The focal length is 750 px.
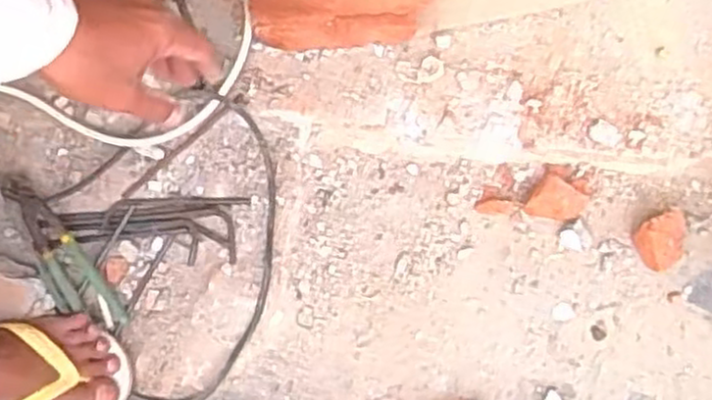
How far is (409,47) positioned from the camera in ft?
2.992

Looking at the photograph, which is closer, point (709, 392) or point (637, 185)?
point (709, 392)

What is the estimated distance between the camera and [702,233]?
2.930 feet

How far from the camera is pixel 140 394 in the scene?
0.831m

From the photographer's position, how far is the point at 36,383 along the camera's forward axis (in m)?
0.793

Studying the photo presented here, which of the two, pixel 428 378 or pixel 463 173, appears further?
pixel 463 173

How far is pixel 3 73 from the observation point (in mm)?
424

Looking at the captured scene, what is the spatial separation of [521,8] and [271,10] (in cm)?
32.9

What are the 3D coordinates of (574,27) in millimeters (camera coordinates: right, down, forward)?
(270, -213, 923)

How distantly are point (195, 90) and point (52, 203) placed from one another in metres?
0.226

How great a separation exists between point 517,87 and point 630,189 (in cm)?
18.9

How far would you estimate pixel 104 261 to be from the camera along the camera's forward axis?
35.00 inches

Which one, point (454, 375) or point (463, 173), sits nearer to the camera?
point (454, 375)

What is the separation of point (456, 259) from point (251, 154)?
0.281m

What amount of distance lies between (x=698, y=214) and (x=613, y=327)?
0.596ft

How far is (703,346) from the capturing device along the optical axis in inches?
33.31

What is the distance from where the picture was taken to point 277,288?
0.871 metres

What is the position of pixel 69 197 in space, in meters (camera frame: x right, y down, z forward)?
(-0.348, -0.003, 0.905)

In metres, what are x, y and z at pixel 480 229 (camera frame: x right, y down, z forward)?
(0.150, 0.036, 0.903)

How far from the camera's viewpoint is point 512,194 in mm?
913

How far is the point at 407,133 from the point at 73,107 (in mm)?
405
